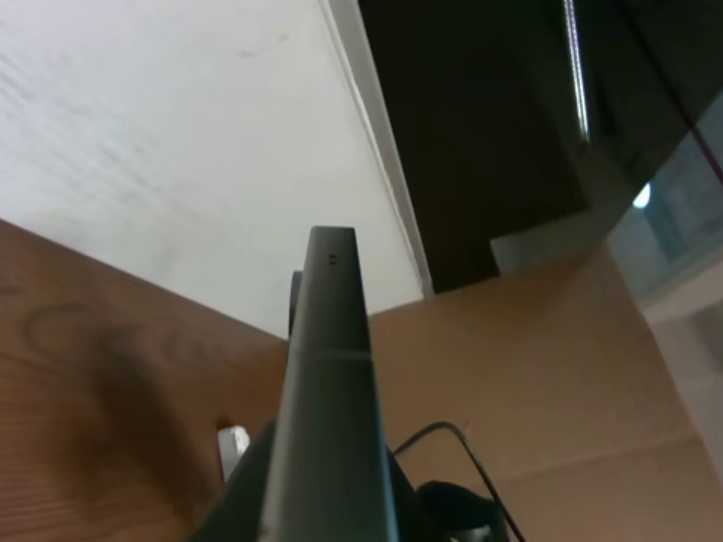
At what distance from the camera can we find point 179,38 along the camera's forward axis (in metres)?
0.32

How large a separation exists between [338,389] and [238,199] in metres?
0.49

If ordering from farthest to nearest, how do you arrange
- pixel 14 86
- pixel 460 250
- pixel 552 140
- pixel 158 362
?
pixel 460 250 > pixel 552 140 > pixel 158 362 > pixel 14 86

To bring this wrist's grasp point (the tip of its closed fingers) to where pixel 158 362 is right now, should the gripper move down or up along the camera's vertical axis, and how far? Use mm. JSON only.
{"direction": "down", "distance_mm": 89}

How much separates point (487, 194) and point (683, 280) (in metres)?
2.75

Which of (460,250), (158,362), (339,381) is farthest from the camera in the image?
(460,250)

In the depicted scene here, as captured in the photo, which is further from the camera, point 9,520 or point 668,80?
point 668,80

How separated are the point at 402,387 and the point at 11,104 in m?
0.95

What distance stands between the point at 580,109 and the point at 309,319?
66.6 centimetres

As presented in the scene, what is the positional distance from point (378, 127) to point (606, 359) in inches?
31.20

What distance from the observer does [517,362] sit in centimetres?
108.3

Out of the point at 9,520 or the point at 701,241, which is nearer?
the point at 9,520

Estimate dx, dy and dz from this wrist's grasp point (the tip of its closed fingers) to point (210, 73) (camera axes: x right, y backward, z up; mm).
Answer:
(-103, -258, 180)

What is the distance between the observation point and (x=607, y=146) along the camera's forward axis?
2.492 feet

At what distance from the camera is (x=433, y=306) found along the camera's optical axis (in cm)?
116.6

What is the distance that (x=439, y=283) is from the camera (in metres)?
1.13

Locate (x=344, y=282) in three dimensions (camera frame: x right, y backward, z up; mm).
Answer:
(-3, -91, -2)

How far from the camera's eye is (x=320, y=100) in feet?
1.38

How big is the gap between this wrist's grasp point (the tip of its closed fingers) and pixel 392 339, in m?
1.08

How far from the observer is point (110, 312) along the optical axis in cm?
56.5

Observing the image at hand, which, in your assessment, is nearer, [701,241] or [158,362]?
[158,362]

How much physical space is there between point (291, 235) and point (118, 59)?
0.36 m

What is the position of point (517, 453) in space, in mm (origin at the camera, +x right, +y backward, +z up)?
(318, -1030, -376)

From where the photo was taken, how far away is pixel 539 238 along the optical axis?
1.05 meters

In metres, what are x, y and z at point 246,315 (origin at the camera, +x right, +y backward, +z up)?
(-0.226, -0.941, -0.087)

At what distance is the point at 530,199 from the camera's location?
0.85 metres

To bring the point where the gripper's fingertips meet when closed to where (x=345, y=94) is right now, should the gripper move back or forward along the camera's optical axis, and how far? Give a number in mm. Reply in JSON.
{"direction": "forward", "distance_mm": 330}
